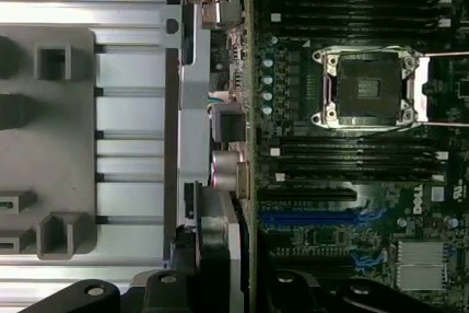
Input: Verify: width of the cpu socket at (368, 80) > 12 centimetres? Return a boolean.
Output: False
